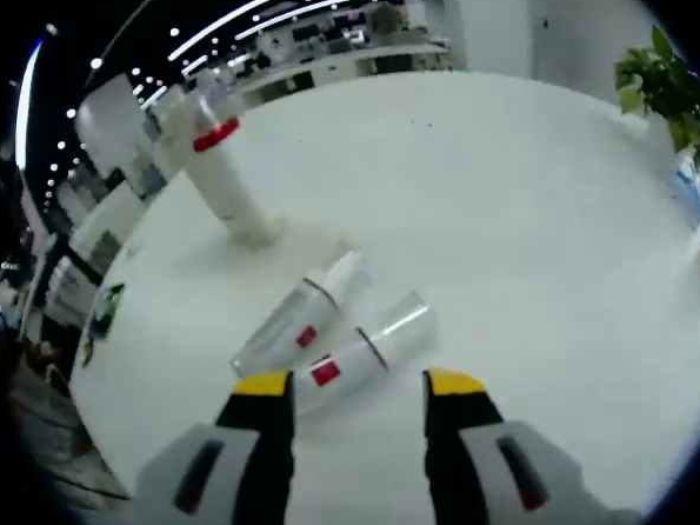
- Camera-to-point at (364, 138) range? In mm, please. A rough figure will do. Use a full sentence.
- Measured from the camera, the point at (364, 138) is 345 mm away.
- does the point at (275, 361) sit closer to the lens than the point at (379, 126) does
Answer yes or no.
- Yes.
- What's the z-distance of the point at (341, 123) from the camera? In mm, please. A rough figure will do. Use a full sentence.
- As far as I can tell, the point at (341, 123) is 413 mm from the camera.
